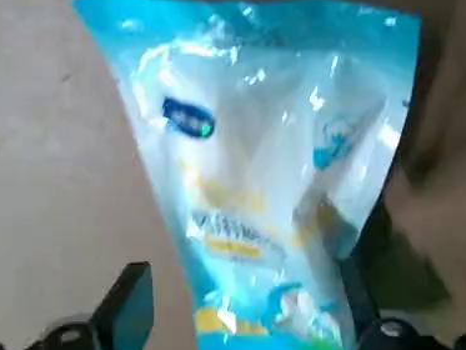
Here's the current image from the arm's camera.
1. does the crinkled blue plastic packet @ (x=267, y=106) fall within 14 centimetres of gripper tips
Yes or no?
yes
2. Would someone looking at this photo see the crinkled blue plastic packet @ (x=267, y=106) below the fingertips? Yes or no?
no
